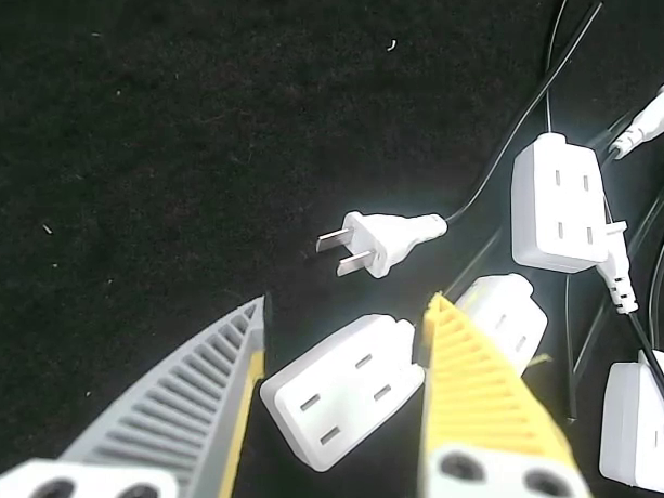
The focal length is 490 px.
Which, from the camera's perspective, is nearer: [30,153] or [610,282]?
[30,153]

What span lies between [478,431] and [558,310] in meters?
0.13

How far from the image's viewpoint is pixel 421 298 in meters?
0.18

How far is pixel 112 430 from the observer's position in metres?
0.08

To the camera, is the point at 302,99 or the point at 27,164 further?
the point at 302,99

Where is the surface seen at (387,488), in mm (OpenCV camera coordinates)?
(19, 82, 172)

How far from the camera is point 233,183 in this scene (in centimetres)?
15.9

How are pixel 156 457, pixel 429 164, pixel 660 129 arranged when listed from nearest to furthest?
pixel 156 457 < pixel 429 164 < pixel 660 129

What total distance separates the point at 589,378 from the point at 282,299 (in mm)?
135

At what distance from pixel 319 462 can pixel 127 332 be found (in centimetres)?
6.7

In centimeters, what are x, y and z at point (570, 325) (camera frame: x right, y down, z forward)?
(9.6, 3.1, 20.3)

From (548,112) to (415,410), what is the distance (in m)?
0.13

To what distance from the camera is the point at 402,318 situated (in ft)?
0.58

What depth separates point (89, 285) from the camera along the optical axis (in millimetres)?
142

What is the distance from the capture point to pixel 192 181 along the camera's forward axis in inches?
6.08

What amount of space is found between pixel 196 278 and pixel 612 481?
187 mm

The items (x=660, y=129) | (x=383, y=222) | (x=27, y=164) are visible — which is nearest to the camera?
(x=27, y=164)

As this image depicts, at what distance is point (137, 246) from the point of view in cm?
14.7

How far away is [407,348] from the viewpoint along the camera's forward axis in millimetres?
161

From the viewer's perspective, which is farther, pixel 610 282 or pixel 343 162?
pixel 610 282

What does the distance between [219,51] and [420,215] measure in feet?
0.29

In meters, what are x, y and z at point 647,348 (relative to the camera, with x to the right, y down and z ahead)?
(0.125, 0.039, 0.201)

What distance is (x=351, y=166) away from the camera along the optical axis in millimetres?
174
